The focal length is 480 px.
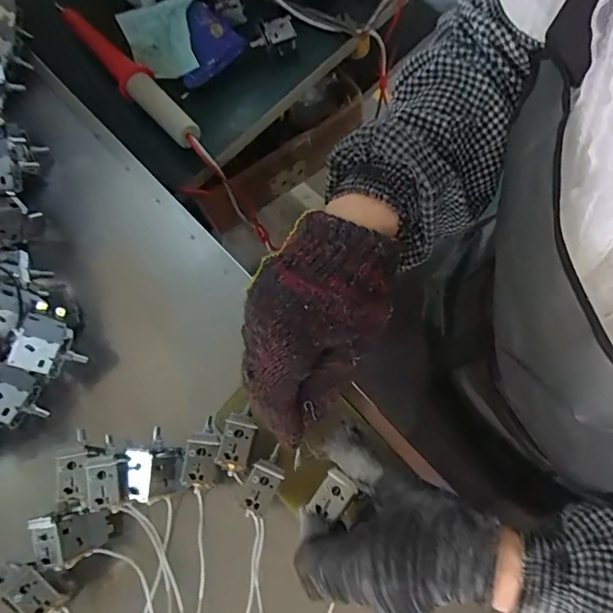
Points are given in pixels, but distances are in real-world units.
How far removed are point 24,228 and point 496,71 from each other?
1.446ft

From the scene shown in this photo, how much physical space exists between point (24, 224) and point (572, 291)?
486mm

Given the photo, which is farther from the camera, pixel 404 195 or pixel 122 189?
pixel 122 189

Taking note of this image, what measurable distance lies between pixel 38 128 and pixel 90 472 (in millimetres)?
365

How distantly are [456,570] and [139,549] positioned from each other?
274mm

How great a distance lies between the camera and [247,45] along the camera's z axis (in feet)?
2.01

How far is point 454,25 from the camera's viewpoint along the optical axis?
339mm

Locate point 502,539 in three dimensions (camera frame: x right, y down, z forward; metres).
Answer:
(0.122, 0.144, 0.275)

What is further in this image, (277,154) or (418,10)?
(418,10)

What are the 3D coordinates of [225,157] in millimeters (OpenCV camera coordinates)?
(-92, -171, 597)

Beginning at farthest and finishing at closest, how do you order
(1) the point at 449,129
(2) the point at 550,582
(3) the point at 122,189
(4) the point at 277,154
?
(4) the point at 277,154 → (3) the point at 122,189 → (1) the point at 449,129 → (2) the point at 550,582

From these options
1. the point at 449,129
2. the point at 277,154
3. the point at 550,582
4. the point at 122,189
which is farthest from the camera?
the point at 277,154

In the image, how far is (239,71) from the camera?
610 millimetres

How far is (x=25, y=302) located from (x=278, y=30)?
0.42 m

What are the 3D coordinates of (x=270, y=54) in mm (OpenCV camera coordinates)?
(-38, -294, 611)

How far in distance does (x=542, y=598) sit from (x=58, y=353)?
0.40 meters

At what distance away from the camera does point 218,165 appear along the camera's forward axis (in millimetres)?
596

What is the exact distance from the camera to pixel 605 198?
0.20m

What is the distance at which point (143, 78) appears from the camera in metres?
0.58

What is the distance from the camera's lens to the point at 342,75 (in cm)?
67.9

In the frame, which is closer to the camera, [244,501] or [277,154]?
[244,501]

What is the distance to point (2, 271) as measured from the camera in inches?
16.74

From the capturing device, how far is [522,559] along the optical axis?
26.5 cm
